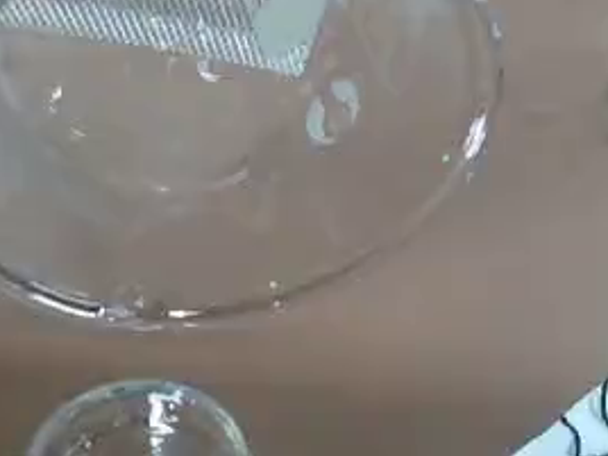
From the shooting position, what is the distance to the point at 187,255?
202 mm

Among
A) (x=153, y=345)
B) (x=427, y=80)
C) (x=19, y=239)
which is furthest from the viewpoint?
(x=153, y=345)

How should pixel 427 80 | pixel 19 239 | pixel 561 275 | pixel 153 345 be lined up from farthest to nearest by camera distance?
pixel 561 275 > pixel 153 345 > pixel 427 80 > pixel 19 239

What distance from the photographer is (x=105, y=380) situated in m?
0.630

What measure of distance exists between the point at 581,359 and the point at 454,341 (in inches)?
5.21

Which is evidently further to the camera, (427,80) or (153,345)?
(153,345)

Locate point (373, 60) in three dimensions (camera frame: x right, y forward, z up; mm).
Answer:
(17, 229, 44)

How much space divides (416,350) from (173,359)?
0.617 feet

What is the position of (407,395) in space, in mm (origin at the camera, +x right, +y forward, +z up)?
(83, 744, -138)

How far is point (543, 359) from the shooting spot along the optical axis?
745 millimetres

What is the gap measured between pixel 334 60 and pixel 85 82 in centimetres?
20.6

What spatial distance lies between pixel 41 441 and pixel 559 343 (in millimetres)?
642

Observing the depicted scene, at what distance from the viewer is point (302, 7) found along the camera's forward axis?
0.259m

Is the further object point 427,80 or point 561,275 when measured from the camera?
point 561,275

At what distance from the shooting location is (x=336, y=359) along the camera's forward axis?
67.8 cm

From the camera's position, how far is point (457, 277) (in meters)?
0.629

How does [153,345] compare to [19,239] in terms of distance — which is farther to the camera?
[153,345]

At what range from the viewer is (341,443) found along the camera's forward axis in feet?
2.577

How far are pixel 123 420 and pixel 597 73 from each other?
1.400ft

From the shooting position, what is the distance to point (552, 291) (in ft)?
2.193

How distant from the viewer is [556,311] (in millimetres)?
692

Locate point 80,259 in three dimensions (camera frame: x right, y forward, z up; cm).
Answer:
(-4.3, 16.4, -0.6)

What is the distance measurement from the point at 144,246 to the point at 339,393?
550 mm
